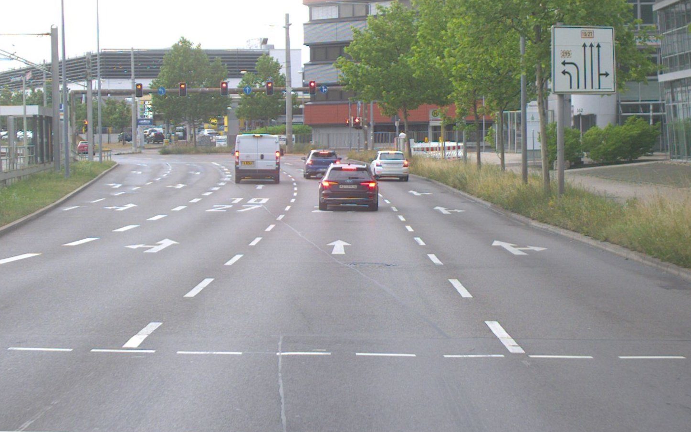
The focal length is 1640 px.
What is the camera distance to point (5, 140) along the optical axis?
56.2 meters

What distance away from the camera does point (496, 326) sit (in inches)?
630

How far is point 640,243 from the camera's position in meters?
27.9

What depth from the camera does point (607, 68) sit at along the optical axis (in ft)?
140

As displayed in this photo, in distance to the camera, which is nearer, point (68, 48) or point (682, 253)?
point (682, 253)

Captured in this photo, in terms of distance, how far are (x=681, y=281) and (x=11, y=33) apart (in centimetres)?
5971

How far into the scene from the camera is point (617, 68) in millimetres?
42807

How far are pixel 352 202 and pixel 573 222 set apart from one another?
13.2m

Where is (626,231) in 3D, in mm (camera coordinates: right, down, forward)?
(5107, 284, 29851)

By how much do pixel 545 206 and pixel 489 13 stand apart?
17.9ft

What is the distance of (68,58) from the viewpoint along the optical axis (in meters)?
77.5

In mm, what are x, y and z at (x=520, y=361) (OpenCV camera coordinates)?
(1418, 1169, 13297)

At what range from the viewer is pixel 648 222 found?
30.7 meters

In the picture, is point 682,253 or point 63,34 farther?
point 63,34

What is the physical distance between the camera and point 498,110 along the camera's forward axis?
76043 millimetres

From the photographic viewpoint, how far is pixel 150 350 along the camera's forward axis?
1356 cm

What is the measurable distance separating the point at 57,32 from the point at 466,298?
201 feet

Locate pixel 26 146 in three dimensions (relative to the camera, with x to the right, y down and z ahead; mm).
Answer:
(-12543, -2717, 64084)

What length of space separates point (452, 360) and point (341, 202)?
3483 cm

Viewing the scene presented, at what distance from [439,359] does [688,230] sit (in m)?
12.6
